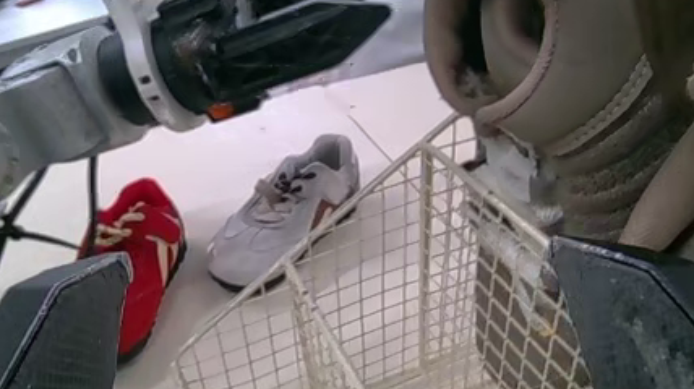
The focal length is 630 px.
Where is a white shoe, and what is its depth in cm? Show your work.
Location: (310, 183)
Opposite edges: (211, 273), (351, 147)
Size in pixels = √((351 - 211)² + (273 - 147)²) = 188 px
True size ≈ 15.8 cm
Distance from the camera = focal length × true size / size in pixels = 630 × 15.8 / 188 = 52.9 cm
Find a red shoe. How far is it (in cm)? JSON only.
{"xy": [141, 227], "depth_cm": 47.5}
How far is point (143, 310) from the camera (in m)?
0.45
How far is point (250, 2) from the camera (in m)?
0.31
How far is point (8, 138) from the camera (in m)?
0.30
